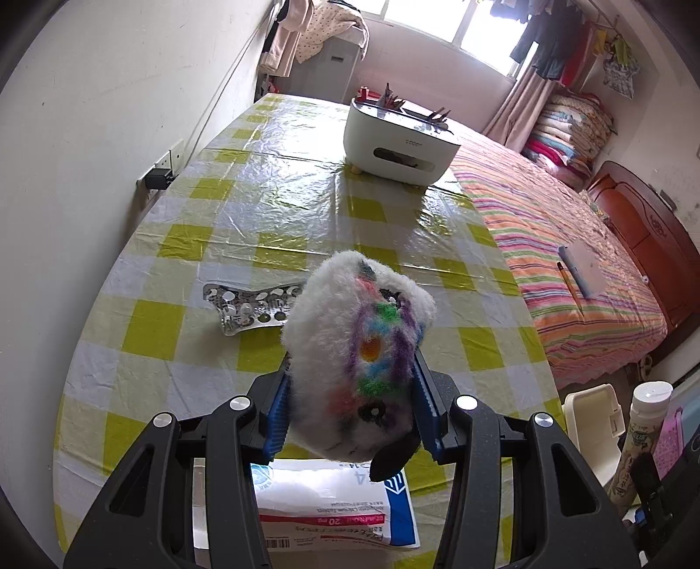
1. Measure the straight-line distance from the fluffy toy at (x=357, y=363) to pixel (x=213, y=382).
15 centimeters
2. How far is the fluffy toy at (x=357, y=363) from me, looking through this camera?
9 centimeters
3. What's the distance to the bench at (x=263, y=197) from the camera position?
34 centimeters
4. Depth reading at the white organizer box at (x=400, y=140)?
38 centimeters
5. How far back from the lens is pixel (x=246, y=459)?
6 centimeters
